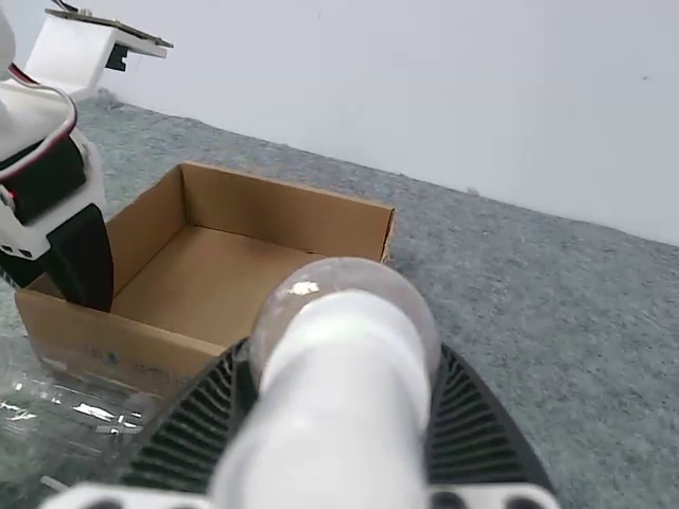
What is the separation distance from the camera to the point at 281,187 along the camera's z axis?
1.146 feet

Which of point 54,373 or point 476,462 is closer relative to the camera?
point 476,462

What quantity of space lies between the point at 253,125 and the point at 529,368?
38.0 cm

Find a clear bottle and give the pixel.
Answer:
(340, 287)

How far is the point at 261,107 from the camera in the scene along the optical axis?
503mm

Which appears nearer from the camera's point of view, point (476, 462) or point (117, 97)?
point (476, 462)

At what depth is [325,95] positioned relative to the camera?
0.473 metres

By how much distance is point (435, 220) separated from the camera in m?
0.409

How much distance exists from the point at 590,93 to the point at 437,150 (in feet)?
0.447

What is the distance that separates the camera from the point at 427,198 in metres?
0.435

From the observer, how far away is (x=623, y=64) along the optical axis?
1.247ft

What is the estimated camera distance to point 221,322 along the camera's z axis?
0.305 meters

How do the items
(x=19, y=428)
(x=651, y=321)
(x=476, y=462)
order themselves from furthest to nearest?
(x=651, y=321)
(x=19, y=428)
(x=476, y=462)

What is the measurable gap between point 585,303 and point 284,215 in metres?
0.225

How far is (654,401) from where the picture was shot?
27.2 centimetres

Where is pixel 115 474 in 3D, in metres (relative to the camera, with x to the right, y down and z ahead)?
(-0.038, 0.035, 0.077)

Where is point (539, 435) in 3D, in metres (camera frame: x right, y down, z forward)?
(0.097, 0.092, 0.246)

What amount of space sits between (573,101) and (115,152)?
0.422 metres
